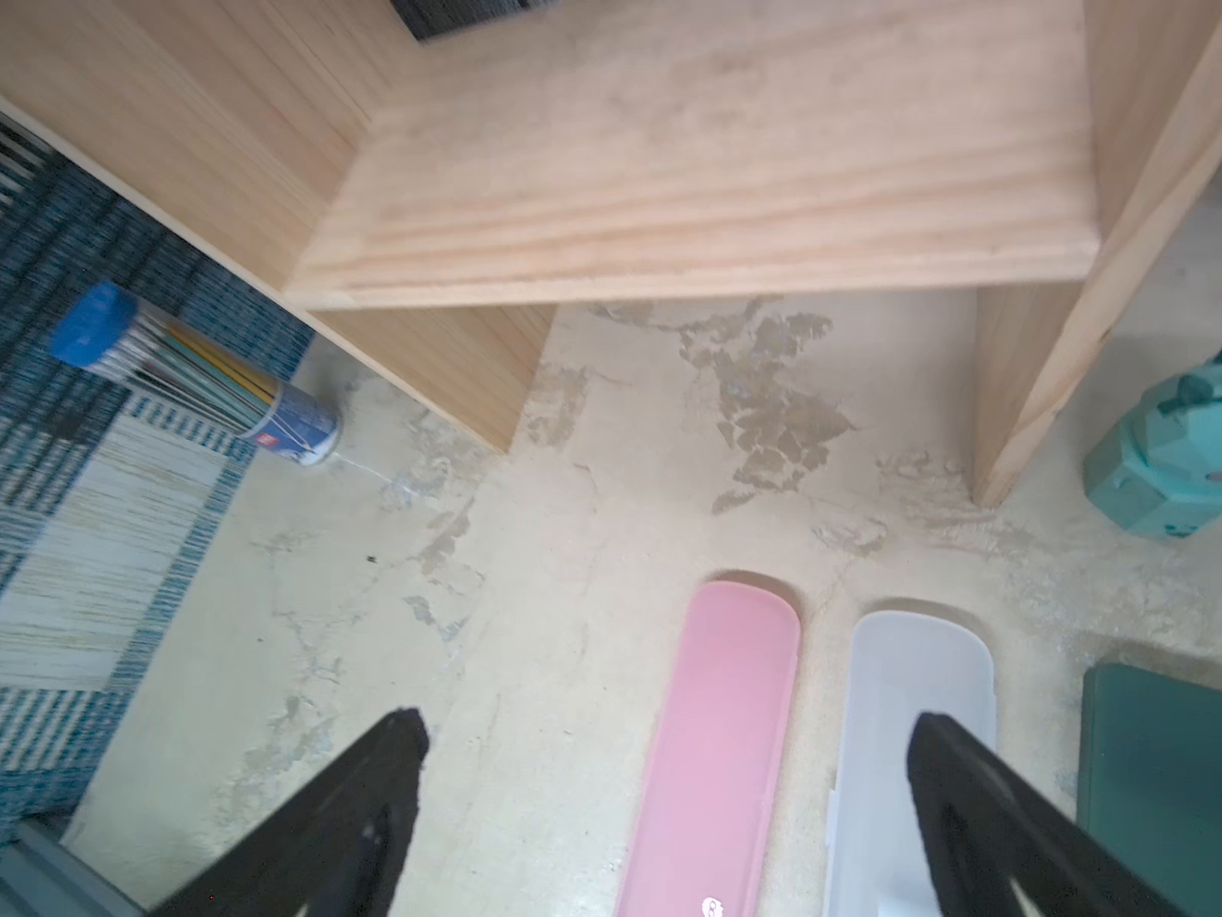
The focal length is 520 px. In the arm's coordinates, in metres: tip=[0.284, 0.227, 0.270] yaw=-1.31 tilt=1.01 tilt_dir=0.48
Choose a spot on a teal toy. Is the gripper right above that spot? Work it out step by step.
Teal toy: at (1220, 428)
Going straight down, the gripper lands at: (806, 759)
Error right in the image ~ 0.199 m
Error up in the image ~ 0.118 m
Image right, in the arm's axes = (cos(yaw), sin(yaw)) = (cos(-1.31), sin(-1.31)) = (0.258, -0.966)
Image up, in the arm's axes = (-sin(yaw), cos(yaw)) = (0.966, 0.258)
Move = error right * image right + error up * image up = 0.199 * (0.258, -0.966) + 0.118 * (0.966, 0.258) = (0.165, -0.162) m
Target = tip + move = (0.284, 0.227) + (0.165, -0.162) = (0.449, 0.065) m
Length of the move = sqrt(0.165**2 + (-0.162)**2) = 0.231 m
Lined up (within 0.02 m)? 0.231 >= 0.02, so no
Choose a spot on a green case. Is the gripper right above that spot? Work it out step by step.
Green case: at (1185, 791)
Going straight down, the gripper lands at: (806, 759)
Error right in the image ~ 0.171 m
Error up in the image ~ -0.010 m
Image right, in the arm's axes = (cos(yaw), sin(yaw)) = (cos(-1.31), sin(-1.31)) = (0.258, -0.966)
Image up, in the arm's axes = (-sin(yaw), cos(yaw)) = (0.966, 0.258)
Move = error right * image right + error up * image up = 0.171 * (0.258, -0.966) + (-0.010) * (0.966, 0.258) = (0.034, -0.168) m
Target = tip + move = (0.284, 0.227) + (0.034, -0.168) = (0.318, 0.059) m
Length of the move = sqrt(0.034**2 + (-0.168)**2) = 0.171 m
Lined up (within 0.02 m)? 0.171 >= 0.02, so no
